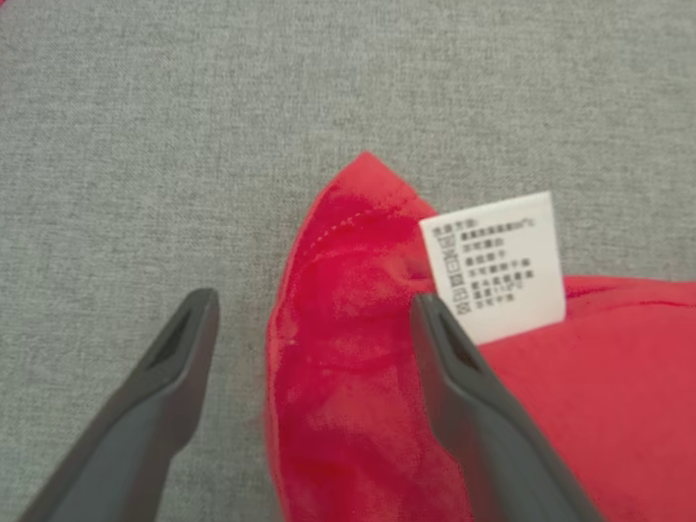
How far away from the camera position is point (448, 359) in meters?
0.087

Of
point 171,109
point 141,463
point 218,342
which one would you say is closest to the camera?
point 141,463

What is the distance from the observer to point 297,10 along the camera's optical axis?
0.165 metres

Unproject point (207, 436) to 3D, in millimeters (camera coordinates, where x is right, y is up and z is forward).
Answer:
(-37, -47, 122)

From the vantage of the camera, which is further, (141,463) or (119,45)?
(119,45)

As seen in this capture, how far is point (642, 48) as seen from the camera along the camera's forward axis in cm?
16.8

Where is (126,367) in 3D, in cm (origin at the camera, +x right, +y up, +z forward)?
(-6.1, -2.9, 12.5)

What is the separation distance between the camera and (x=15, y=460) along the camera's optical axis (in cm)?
11.7

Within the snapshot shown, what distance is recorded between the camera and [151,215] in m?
0.139

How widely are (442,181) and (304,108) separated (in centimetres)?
4.9

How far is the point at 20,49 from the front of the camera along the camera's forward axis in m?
0.155

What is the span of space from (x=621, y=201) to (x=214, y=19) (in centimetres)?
14.2

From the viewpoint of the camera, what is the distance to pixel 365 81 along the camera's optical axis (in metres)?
0.156

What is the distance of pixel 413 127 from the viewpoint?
15.2 cm

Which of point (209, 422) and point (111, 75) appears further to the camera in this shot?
point (111, 75)

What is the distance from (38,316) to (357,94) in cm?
11.7

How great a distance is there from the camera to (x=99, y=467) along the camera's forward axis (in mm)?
60

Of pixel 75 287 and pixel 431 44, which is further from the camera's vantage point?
pixel 431 44

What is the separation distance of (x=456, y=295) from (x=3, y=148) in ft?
0.476

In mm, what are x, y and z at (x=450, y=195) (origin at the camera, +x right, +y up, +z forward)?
(30, 19, 146)

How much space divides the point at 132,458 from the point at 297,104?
0.119 metres

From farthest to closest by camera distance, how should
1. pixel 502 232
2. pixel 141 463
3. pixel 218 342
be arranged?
1. pixel 218 342
2. pixel 502 232
3. pixel 141 463

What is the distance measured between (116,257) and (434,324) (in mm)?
94
